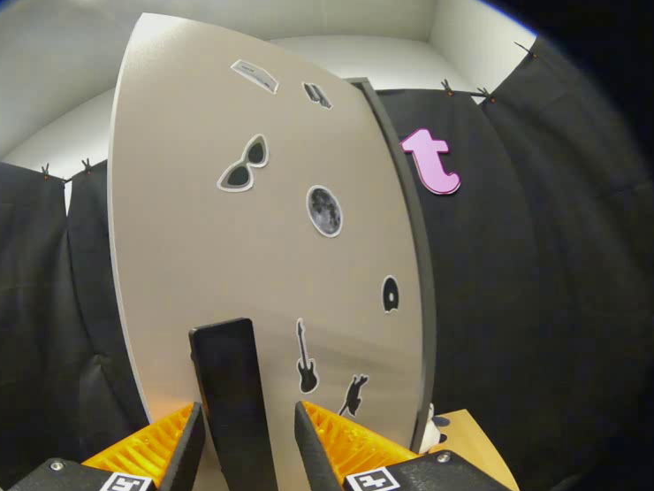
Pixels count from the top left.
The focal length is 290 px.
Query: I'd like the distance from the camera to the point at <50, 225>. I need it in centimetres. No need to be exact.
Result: 85 cm
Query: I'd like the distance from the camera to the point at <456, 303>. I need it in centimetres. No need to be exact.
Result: 97 cm
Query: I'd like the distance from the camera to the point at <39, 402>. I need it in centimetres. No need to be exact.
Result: 50 cm
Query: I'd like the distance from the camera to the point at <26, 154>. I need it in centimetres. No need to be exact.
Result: 118 cm
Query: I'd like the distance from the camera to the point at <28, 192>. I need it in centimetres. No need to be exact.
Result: 75 cm
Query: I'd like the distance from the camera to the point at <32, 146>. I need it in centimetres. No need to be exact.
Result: 119 cm
